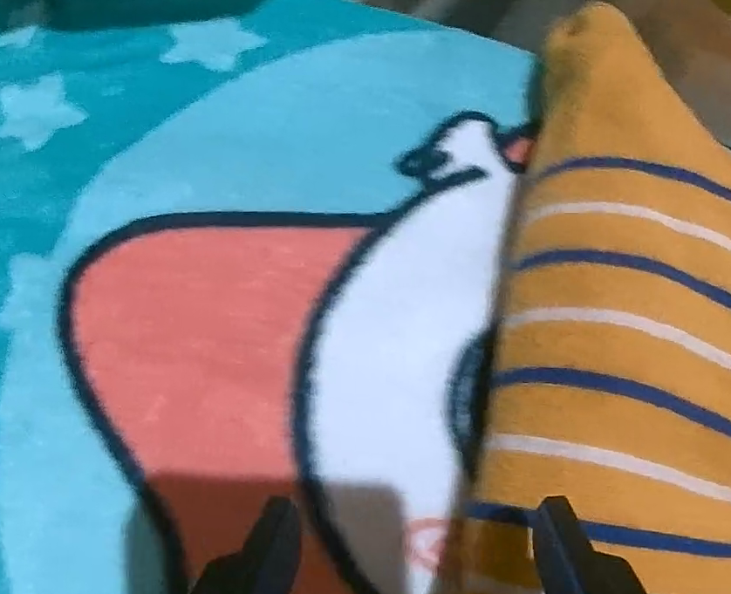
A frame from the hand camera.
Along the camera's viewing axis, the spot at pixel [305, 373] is 19 centimeters out.
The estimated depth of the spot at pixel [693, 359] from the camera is 14 centimeters.
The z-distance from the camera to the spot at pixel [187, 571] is 15 centimeters.
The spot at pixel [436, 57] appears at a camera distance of 28 centimeters.
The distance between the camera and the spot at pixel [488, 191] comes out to 23 centimeters.
